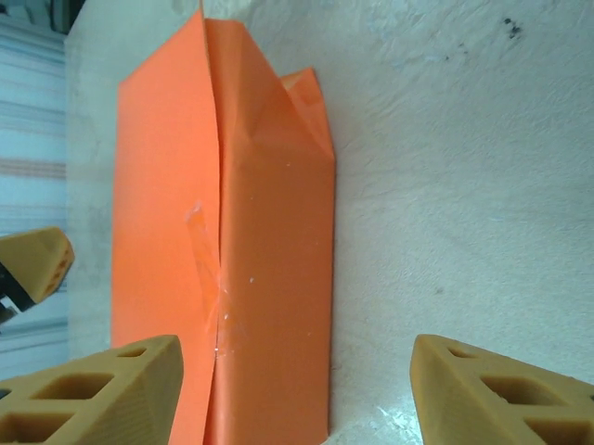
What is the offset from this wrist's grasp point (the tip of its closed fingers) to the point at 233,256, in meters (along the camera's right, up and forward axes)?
(-0.026, 0.019, 0.057)

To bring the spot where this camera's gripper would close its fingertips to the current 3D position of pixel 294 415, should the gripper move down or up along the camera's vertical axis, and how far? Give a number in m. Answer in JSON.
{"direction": "down", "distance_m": 0.059}

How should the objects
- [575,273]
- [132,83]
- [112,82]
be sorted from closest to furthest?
[575,273], [132,83], [112,82]

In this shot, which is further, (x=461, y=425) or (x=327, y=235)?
(x=327, y=235)

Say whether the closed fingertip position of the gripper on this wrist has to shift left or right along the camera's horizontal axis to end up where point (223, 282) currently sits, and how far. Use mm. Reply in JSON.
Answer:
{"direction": "left", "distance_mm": 30}

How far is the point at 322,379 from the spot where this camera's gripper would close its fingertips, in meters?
0.10

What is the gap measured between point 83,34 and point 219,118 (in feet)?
1.98

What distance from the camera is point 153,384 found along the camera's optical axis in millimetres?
78

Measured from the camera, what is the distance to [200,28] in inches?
6.28

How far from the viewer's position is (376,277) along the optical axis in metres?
0.18

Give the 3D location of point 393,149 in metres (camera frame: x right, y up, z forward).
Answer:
(0.047, 0.033, 0.173)

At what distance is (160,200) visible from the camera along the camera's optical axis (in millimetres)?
194

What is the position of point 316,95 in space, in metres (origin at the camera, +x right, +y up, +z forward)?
(0.012, 0.070, 0.206)

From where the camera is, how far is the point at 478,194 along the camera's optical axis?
0.14 metres

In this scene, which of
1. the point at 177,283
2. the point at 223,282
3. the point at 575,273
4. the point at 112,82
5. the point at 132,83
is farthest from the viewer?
the point at 112,82

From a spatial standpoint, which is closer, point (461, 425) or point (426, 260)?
point (461, 425)

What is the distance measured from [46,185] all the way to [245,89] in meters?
0.70

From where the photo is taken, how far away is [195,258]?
16.6cm

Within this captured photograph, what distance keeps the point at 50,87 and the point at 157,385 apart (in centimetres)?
81.8

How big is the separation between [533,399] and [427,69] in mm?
137

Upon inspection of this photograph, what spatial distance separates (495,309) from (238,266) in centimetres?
10.2

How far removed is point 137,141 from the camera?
8.56 inches

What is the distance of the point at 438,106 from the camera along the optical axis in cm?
15.7

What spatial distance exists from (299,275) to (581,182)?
0.12 metres

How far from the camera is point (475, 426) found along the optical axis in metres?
0.06

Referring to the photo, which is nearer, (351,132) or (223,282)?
(223,282)

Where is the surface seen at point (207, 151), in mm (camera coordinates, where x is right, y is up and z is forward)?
(-38, 30, 158)
